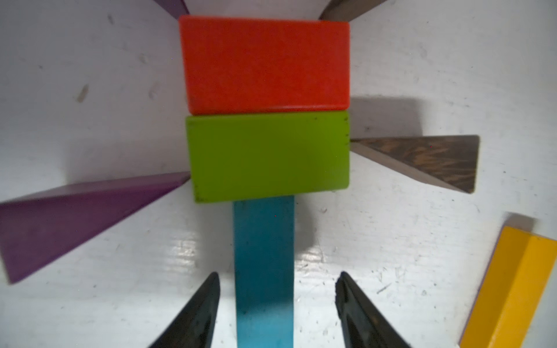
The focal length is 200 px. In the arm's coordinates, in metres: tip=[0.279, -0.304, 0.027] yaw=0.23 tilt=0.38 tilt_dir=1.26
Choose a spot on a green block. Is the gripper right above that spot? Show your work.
Green block: at (268, 156)
Spot straight below the gripper: (277, 279)
Error right in the image ≈ -0.006 m
Error up in the image ≈ 0.058 m
Image right, in the arm's axes = (cos(yaw), sin(yaw)) = (cos(0.23), sin(0.23)) = (0.974, 0.228)
Image up, in the arm's axes = (-sin(yaw), cos(yaw)) = (-0.228, 0.974)
Move = error right · image right + error up · image up = -0.006 · (0.974, 0.228) + 0.058 · (-0.228, 0.974) = (-0.019, 0.055) m
New position = tip + move = (0.279, -0.304) + (-0.019, 0.055) = (0.260, -0.249) m
Length of the move = √((-0.019)² + 0.055²) = 0.058 m
Lined up (within 0.02 m)? 0.058 ≥ 0.02, so no
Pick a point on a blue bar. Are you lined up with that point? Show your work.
Blue bar: at (263, 265)
Spot straight below the gripper: (277, 279)
Error right in the image ≈ -0.006 m
Error up in the image ≈ 0.008 m
Image right, in the arm's axes = (cos(yaw), sin(yaw)) = (cos(0.23), sin(0.23)) = (0.974, 0.228)
Image up, in the arm's axes = (-sin(yaw), cos(yaw)) = (-0.228, 0.974)
Move = error right · image right + error up · image up = -0.006 · (0.974, 0.228) + 0.008 · (-0.228, 0.974) = (-0.008, 0.006) m
New position = tip + move = (0.279, -0.304) + (-0.008, 0.006) = (0.271, -0.298) m
Length of the move = √((-0.008)² + 0.006²) = 0.010 m
Lined up (within 0.02 m)? 0.010 < 0.02, so yes
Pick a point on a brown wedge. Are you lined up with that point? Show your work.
Brown wedge: at (428, 160)
Spot straight below the gripper: (277, 279)
Error right in the image ≈ 0.063 m
Error up in the image ≈ 0.055 m
Image right, in the arm's axes = (cos(yaw), sin(yaw)) = (cos(0.23), sin(0.23)) = (0.974, 0.228)
Image up, in the arm's axes = (-sin(yaw), cos(yaw)) = (-0.228, 0.974)
Move = error right · image right + error up · image up = 0.063 · (0.974, 0.228) + 0.055 · (-0.228, 0.974) = (0.049, 0.068) m
New position = tip + move = (0.279, -0.304) + (0.049, 0.068) = (0.328, -0.236) m
Length of the move = √(0.049² + 0.068²) = 0.084 m
Lined up (within 0.02 m)? 0.084 ≥ 0.02, so no
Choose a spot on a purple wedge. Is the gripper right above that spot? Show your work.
Purple wedge: at (75, 217)
Spot straight below the gripper: (277, 279)
Error right in the image ≈ -0.071 m
Error up in the image ≈ 0.040 m
Image right, in the arm's axes = (cos(yaw), sin(yaw)) = (cos(0.23), sin(0.23)) = (0.974, 0.228)
Image up, in the arm's axes = (-sin(yaw), cos(yaw)) = (-0.228, 0.974)
Move = error right · image right + error up · image up = -0.071 · (0.974, 0.228) + 0.040 · (-0.228, 0.974) = (-0.078, 0.023) m
New position = tip + move = (0.279, -0.304) + (-0.078, 0.023) = (0.201, -0.281) m
Length of the move = √((-0.078)² + 0.023²) = 0.081 m
Lined up (within 0.02 m)? 0.081 ≥ 0.02, so no
